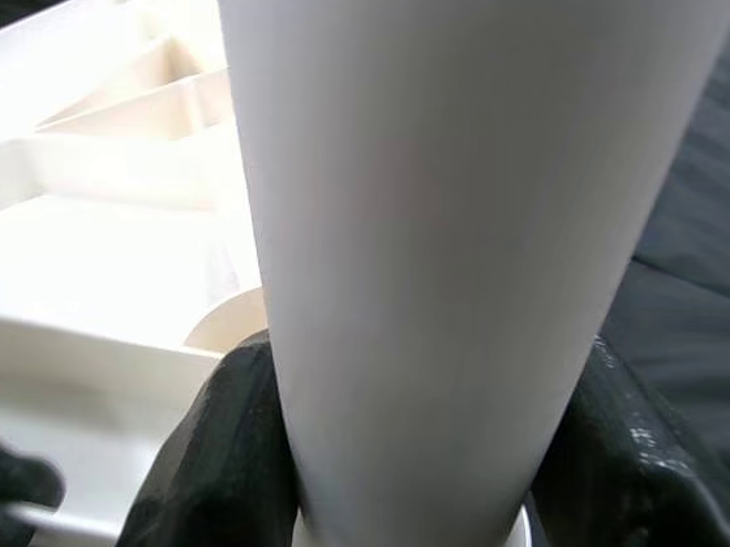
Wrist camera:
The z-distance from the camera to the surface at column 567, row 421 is 6.5 cm.
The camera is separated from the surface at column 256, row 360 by 7.0 cm.
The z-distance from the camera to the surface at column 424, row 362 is 5.0 cm.
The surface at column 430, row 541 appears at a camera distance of 6.5 cm.
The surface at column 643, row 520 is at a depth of 5.7 cm.
